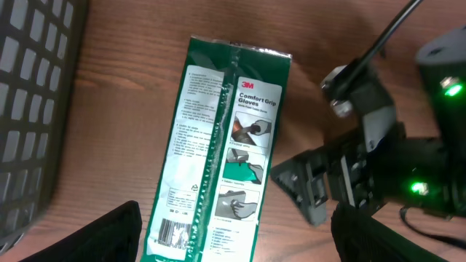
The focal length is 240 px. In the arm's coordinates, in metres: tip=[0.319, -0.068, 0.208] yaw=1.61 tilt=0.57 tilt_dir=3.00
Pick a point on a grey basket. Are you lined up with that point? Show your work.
Grey basket: pixel (41, 22)
Going straight down, the gripper lands at: (215, 173)
Error right in the image ≈ -0.166 m
Error up in the image ≈ 0.145 m
Image right, in the arm's axes = (cos(yaw), sin(yaw)) = (cos(1.61), sin(1.61)) = (-0.039, 0.999)
Image up, in the arm's axes = (-sin(yaw), cos(yaw)) = (-0.999, -0.039)
Move = error right × image right + error up × image up = -0.166 × (-0.039, 0.999) + 0.145 × (-0.999, -0.039) = (-0.138, -0.171) m
Target = tip + move = (0.319, -0.068) + (-0.138, -0.171) = (0.181, -0.239) m
Distance to move = √((-0.138)² + (-0.171)²) = 0.220 m
Lined up (within 0.02 m)? 0.220 ≥ 0.02, so no
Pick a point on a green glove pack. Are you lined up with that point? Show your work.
Green glove pack: pixel (202, 228)
Going straight down, the gripper lands at: (215, 173)
Error right in the image ≈ -0.015 m
Error up in the image ≈ -0.068 m
Image right, in the arm's axes = (cos(yaw), sin(yaw)) = (cos(1.61), sin(1.61)) = (-0.039, 0.999)
Image up, in the arm's axes = (-sin(yaw), cos(yaw)) = (-0.999, -0.039)
Move = error right × image right + error up × image up = -0.015 × (-0.039, 0.999) + (-0.068) × (-0.999, -0.039) = (0.069, -0.012) m
Target = tip + move = (0.319, -0.068) + (0.069, -0.012) = (0.388, -0.080) m
Distance to move = √(0.069² + (-0.012)²) = 0.070 m
Lined up (within 0.02 m)? 0.070 ≥ 0.02, so no
